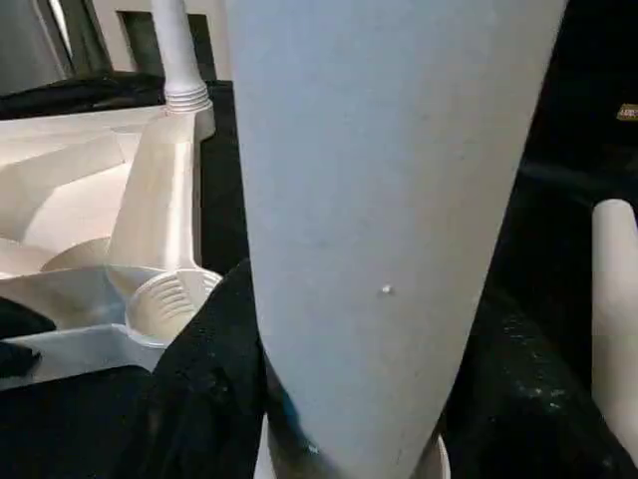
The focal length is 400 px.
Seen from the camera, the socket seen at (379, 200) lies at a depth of 50 millimeters.
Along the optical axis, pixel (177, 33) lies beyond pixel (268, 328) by 332 millimeters.
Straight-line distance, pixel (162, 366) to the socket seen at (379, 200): 43 millimeters.
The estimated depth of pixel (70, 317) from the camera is 244 millimeters.
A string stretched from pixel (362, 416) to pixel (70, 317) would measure 239 millimeters.
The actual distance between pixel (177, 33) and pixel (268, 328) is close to 424 millimeters.
